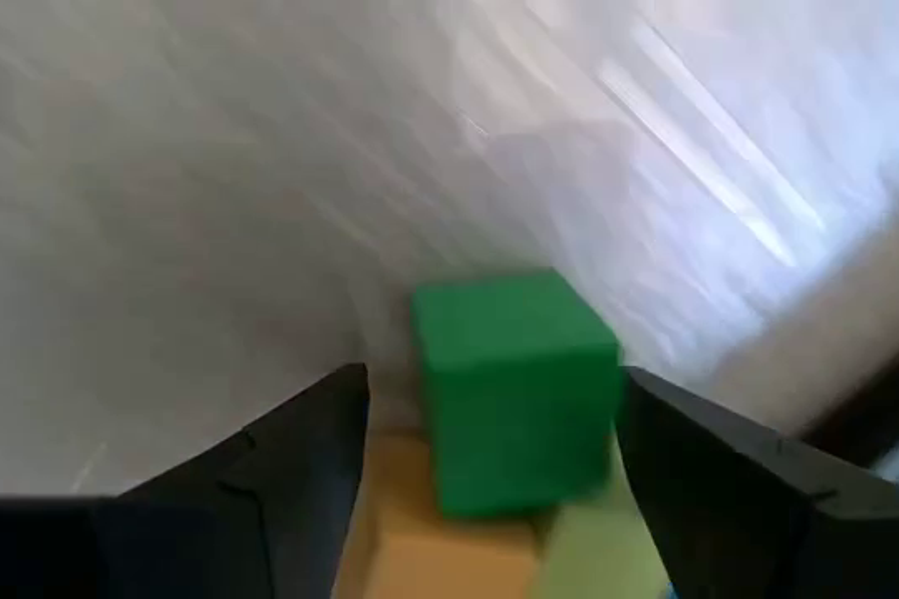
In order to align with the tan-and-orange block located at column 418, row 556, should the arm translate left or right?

left

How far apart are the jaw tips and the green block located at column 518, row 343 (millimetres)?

28

